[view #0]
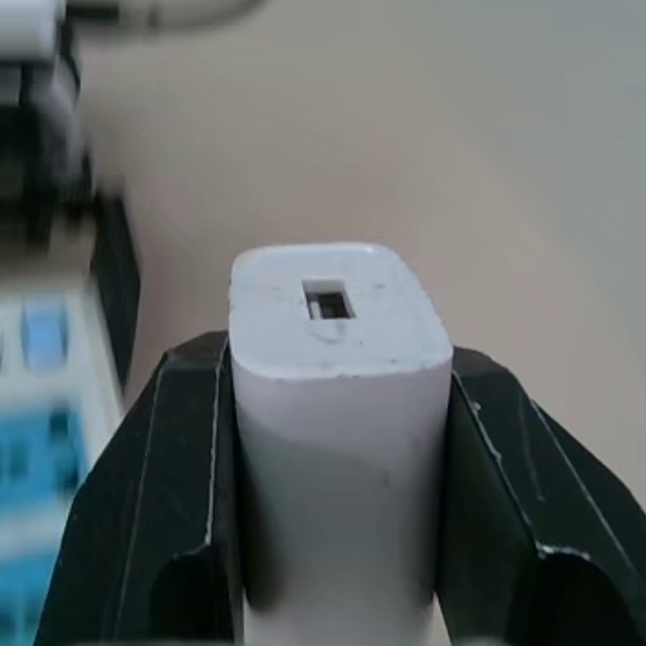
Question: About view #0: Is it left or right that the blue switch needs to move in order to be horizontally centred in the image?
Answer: right

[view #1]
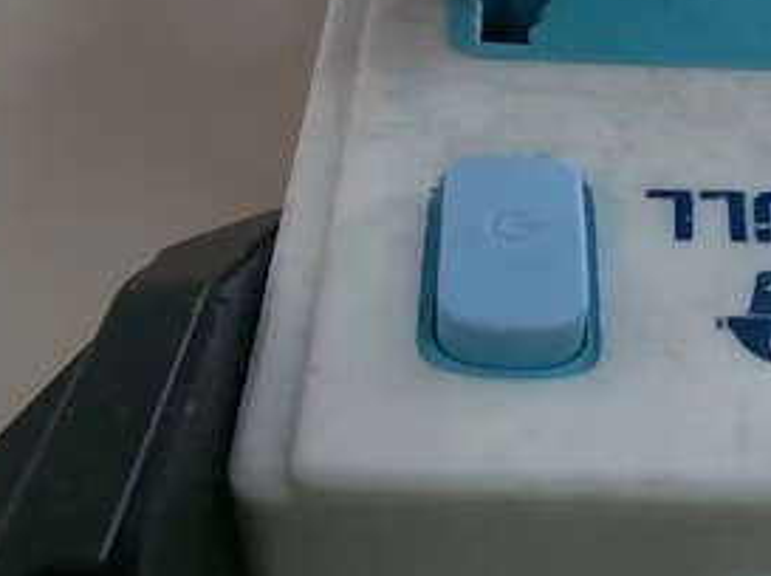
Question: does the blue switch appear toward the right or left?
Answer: right

